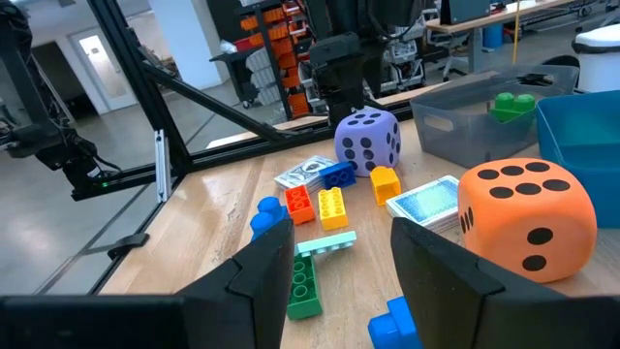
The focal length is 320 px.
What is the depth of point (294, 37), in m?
2.42
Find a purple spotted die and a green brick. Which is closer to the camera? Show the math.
Purple spotted die: at (366, 139), depth ≈ 44.1 cm
Green brick: at (304, 308), depth ≈ 27.8 cm
Comparison: 27.8 < 44.1
Closer to the camera: green brick
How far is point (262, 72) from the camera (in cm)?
264.3
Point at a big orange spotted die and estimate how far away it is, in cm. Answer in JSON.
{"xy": [526, 208], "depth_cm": 22.8}
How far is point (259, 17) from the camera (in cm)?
231.8
